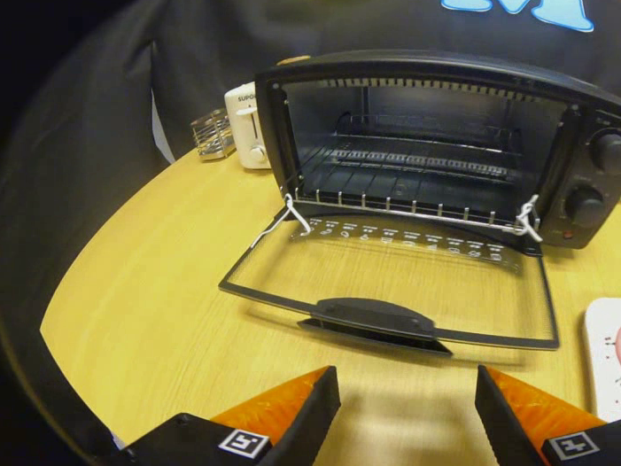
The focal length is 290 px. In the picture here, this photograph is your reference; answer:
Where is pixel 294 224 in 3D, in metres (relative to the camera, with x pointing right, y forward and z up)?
(-0.020, 0.356, 0.012)

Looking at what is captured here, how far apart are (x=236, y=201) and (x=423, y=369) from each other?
38.0 cm

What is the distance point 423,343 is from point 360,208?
162 millimetres

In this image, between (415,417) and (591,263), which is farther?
(591,263)

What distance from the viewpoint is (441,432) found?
0.424 ft

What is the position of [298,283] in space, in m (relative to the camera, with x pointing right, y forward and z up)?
(-0.014, 0.281, -0.057)

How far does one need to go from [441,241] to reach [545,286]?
12.4cm

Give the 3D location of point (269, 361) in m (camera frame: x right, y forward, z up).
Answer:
(-0.043, 0.217, -0.118)

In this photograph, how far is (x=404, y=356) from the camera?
19.2cm

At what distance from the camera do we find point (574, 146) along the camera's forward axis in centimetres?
14.2

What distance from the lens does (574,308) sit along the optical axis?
0.167 meters

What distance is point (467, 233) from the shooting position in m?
0.270

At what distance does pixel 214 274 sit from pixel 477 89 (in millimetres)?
329

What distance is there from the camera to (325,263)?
29.4cm

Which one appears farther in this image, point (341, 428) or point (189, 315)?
point (189, 315)

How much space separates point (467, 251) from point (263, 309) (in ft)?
0.713

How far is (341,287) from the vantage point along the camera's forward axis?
26.4 centimetres

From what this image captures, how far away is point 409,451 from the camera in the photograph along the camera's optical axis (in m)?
0.124

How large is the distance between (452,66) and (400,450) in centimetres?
30.2

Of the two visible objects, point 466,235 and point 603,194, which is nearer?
point 603,194

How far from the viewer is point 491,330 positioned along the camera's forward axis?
183 millimetres
